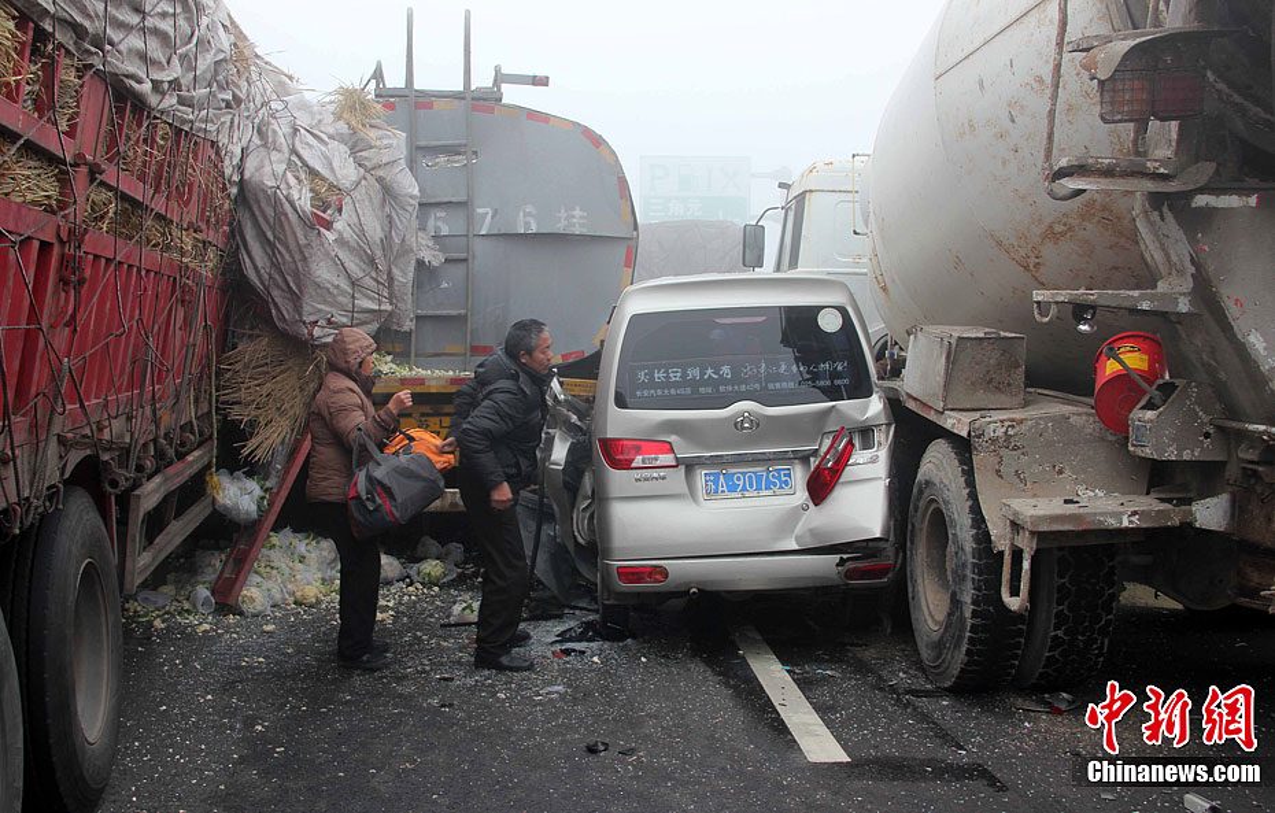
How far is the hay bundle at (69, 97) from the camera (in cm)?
362.5
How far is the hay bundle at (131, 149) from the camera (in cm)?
443.8
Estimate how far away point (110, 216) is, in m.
4.188
